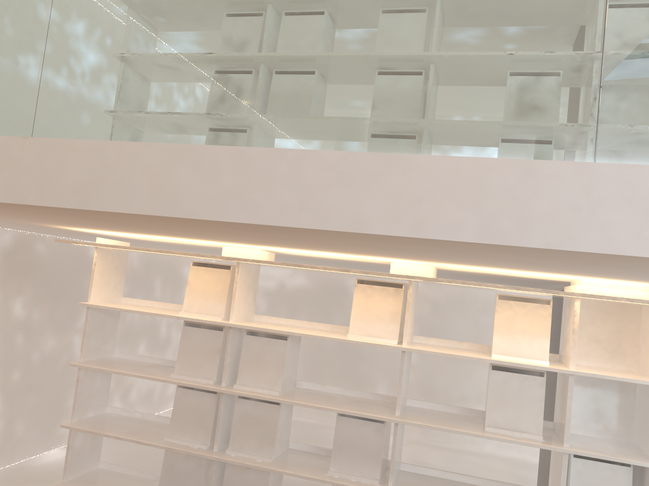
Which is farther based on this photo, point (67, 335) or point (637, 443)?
point (67, 335)

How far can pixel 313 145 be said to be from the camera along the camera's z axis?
1.69 metres

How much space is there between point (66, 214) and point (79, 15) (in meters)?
0.70

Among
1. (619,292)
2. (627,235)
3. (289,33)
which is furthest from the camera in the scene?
(619,292)

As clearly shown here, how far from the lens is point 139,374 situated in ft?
9.67

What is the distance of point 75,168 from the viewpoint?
177 centimetres

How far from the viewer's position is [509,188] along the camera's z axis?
1.42 meters

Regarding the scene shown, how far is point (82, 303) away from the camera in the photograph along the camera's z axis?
3055mm

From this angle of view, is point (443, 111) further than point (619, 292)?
No

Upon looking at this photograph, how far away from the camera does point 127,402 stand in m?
5.82

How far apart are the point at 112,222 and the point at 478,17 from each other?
1.51m

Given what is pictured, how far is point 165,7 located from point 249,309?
1.69 metres

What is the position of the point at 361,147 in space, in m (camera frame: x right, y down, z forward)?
(0.11, -0.28, 1.65)

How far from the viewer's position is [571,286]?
8.44 feet

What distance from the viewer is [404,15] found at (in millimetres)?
1656

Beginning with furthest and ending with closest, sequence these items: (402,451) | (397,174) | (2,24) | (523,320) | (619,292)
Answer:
(402,451), (523,320), (619,292), (2,24), (397,174)

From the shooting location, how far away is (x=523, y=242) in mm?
1400

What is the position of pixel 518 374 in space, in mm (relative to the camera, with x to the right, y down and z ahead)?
(889, 602, 2572)

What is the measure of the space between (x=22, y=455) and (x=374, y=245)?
13.3 ft

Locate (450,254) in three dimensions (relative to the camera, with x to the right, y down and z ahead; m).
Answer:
(0.43, 0.04, 1.92)

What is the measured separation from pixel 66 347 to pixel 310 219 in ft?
13.5

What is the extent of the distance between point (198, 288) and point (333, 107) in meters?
1.65

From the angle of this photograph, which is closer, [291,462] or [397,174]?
[397,174]
